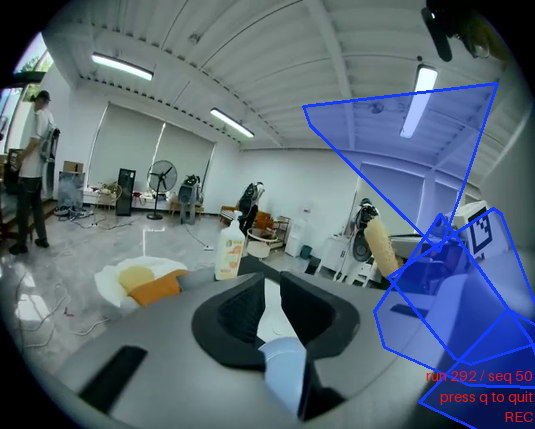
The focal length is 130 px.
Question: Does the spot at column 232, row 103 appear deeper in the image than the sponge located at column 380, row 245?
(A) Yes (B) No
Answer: A

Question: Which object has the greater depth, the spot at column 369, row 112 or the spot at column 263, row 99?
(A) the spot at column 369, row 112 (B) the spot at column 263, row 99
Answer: B

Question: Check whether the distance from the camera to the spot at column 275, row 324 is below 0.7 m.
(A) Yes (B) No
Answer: A

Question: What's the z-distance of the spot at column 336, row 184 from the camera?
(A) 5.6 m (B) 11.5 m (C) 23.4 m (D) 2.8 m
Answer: D

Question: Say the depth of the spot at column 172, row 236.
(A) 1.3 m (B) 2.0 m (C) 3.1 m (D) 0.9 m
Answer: B

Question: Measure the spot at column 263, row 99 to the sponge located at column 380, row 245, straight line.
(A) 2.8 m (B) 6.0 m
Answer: A

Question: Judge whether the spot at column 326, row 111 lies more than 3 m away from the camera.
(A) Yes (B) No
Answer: B

